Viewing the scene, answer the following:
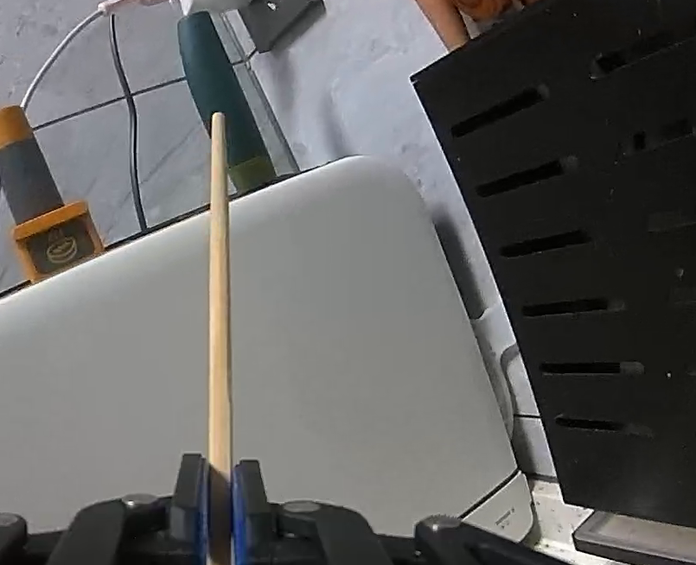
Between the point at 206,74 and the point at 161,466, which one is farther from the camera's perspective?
the point at 206,74

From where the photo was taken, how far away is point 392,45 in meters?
0.361

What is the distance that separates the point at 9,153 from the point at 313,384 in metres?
0.199

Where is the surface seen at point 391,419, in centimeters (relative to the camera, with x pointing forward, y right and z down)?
(34.0, 2.4, 7.2)

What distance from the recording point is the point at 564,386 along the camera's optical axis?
28.5 cm

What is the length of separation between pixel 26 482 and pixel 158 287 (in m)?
0.105

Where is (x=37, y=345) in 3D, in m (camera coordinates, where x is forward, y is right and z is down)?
(0.251, -0.130, 0.026)

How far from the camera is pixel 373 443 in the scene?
0.333 metres

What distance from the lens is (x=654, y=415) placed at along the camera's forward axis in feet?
0.808

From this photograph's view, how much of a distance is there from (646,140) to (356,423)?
200 millimetres

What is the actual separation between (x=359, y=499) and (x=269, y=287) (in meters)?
0.120

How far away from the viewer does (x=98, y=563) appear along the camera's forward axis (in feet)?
0.244

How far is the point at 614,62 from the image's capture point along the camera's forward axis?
0.204 meters

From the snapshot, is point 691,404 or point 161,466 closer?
point 691,404

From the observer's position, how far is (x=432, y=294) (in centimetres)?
36.2

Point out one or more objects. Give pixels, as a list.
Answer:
- wooden chopstick (219, 343)

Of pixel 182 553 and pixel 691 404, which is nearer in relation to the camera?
pixel 182 553

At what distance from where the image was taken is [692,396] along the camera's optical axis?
22.7 centimetres
